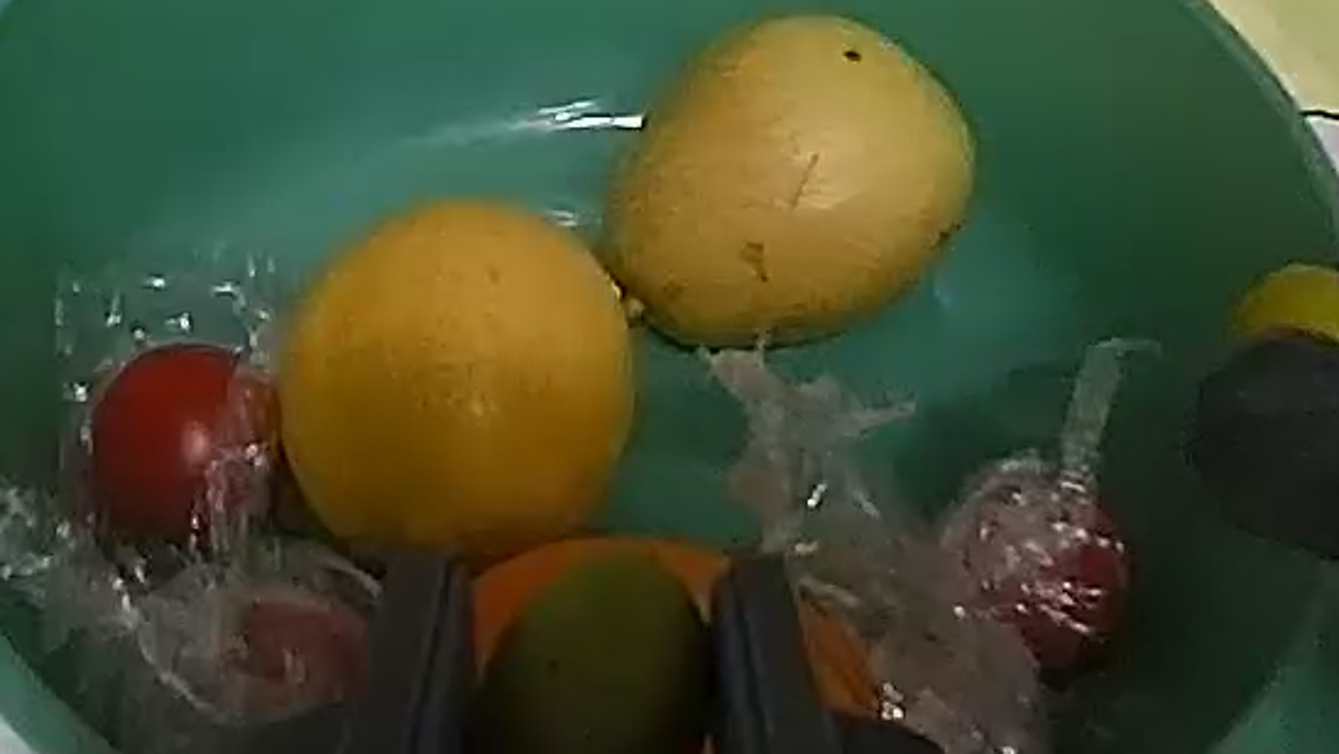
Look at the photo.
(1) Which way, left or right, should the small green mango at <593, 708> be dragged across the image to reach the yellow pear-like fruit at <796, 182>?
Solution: Right
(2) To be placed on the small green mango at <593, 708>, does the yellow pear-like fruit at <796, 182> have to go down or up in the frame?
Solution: Down
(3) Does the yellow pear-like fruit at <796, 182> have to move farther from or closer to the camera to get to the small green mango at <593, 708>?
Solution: Closer
